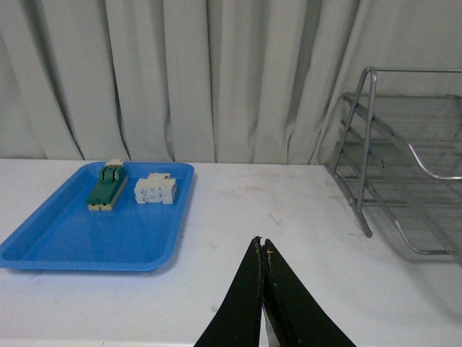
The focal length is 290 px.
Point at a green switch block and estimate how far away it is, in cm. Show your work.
Pixel: (107, 191)
Edge pixels: (97, 181), (121, 193)
Apparent size = sqrt((121 - 97)^2 + (193 - 181)^2) = 27 px
Actual size ≈ 5.5 cm
Distance from the camera = focal length * actual size / apparent size = 290 * 5.5 / 27 = 59.1 cm
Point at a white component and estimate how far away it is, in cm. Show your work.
Pixel: (157, 189)
Edge pixels: (135, 187), (175, 188)
Apparent size = sqrt((175 - 135)^2 + (188 - 187)^2) = 40 px
Actual size ≈ 8.0 cm
Distance from the camera = focal length * actual size / apparent size = 290 * 8.0 / 40 = 58.0 cm
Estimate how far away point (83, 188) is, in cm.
63.5
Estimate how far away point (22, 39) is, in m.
0.576
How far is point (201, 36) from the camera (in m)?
0.570
